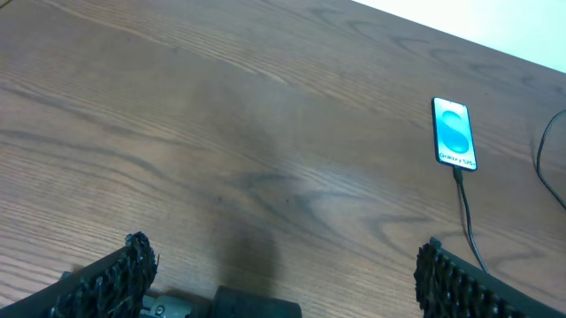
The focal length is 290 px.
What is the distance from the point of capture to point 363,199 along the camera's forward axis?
448mm

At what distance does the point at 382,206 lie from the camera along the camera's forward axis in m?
0.448

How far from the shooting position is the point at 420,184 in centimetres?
48.1

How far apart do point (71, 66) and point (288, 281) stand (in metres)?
0.481

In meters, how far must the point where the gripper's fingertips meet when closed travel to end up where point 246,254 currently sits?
0.300

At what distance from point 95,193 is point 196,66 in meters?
0.269

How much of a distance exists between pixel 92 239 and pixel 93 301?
34.3 centimetres

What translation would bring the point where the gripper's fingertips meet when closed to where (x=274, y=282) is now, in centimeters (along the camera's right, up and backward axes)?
(-1.4, -12.4, -27.1)

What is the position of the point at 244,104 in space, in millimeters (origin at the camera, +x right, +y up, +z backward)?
(-72, 94, -494)

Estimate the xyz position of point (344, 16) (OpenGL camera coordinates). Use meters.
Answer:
(0.138, 0.339, -0.677)

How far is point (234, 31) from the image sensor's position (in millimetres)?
580

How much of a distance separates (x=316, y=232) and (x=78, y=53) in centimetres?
49.2

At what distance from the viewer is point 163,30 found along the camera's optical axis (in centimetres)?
54.4

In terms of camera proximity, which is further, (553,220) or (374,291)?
(553,220)

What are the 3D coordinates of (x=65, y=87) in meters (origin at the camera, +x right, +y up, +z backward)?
(-0.346, 0.113, -0.446)

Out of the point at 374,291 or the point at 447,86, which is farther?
the point at 447,86

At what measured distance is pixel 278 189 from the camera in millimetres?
429

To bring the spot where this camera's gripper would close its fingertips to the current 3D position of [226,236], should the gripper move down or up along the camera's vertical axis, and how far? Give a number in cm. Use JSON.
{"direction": "down", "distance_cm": 6.9}

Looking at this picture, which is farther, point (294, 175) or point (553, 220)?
point (553, 220)

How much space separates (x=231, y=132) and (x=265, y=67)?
0.541 feet

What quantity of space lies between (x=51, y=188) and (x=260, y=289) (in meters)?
0.301

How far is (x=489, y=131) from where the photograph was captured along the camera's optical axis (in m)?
0.577

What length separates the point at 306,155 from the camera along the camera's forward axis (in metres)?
0.467

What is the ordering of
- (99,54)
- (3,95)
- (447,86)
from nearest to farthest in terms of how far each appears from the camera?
(3,95) < (99,54) < (447,86)

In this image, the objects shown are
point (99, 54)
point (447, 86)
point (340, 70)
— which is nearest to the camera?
point (99, 54)

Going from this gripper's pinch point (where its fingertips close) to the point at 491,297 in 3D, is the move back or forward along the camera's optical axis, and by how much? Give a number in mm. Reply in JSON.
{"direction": "back", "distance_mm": 30}

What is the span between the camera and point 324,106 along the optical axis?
0.525m
